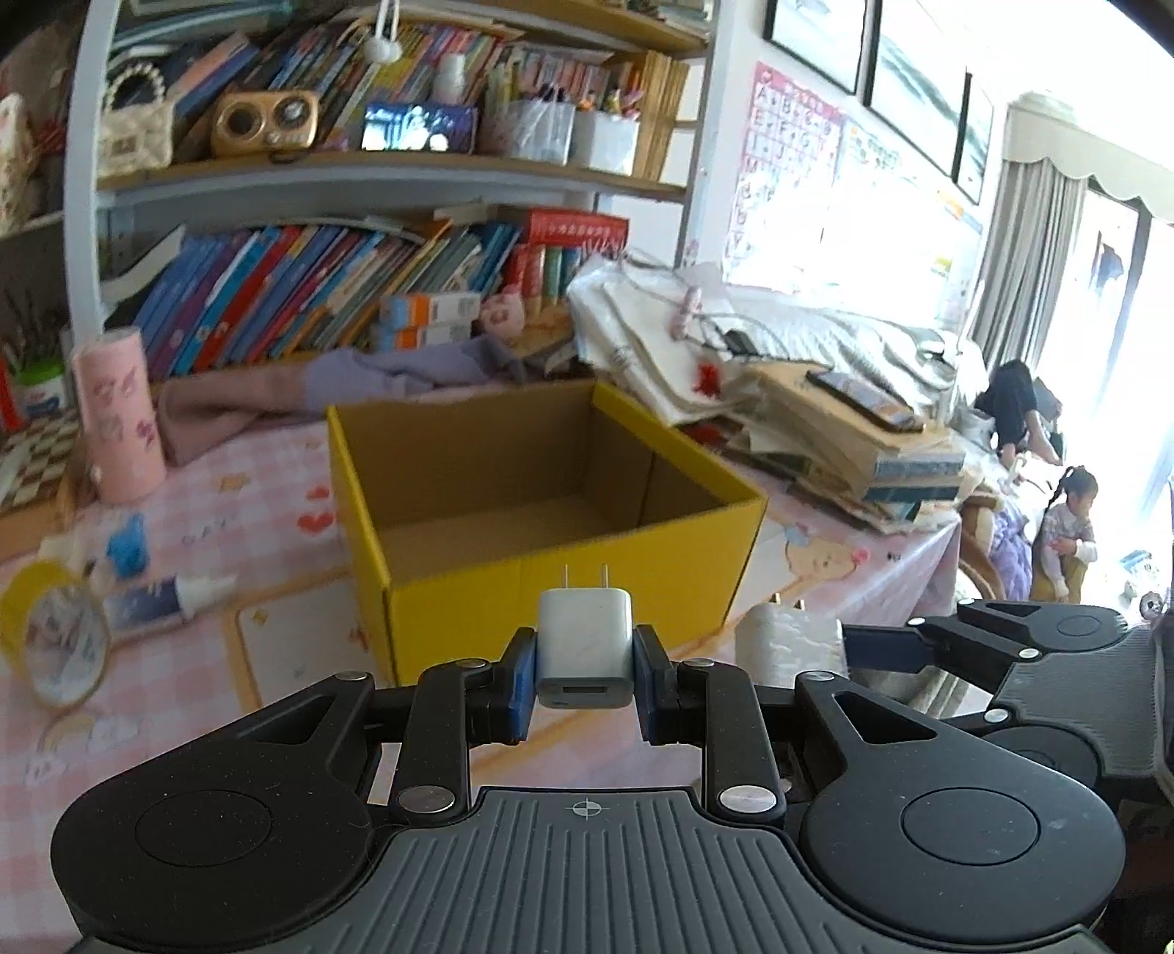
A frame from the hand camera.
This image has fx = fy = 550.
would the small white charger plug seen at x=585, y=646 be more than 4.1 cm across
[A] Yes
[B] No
[B] No

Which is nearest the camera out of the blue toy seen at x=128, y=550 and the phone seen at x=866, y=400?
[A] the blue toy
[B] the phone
[A] the blue toy

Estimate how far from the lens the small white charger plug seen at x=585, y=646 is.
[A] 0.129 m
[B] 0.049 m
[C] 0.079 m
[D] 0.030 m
[A] 0.129 m

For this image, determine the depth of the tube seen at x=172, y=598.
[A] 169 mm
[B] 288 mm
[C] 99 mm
[B] 288 mm

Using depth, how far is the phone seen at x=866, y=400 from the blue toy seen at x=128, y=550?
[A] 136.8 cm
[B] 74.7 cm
[B] 74.7 cm

